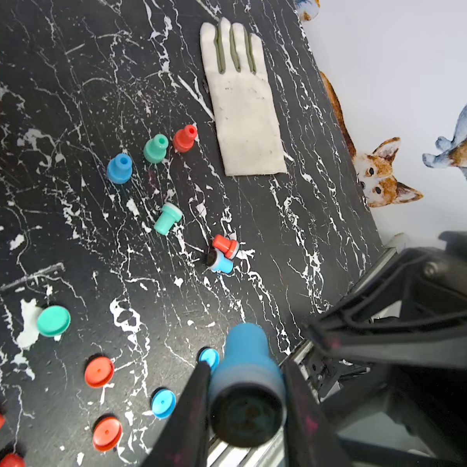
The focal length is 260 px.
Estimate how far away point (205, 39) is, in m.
0.41
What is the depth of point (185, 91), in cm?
38.3
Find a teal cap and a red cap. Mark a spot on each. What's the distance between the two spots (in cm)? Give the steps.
Teal cap: pixel (54, 320), depth: about 25.3 cm
Red cap: pixel (186, 135), depth: about 33.5 cm
Difference in the image plane: about 22.3 cm
Depth difference = 33.5 - 25.3 = 8.2 cm
Straight-line distance = sqrt(difference in the image plane^2 + depth difference^2) = sqrt(22.3^2 + 8.2^2) = 23.8 cm
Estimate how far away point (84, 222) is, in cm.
28.4
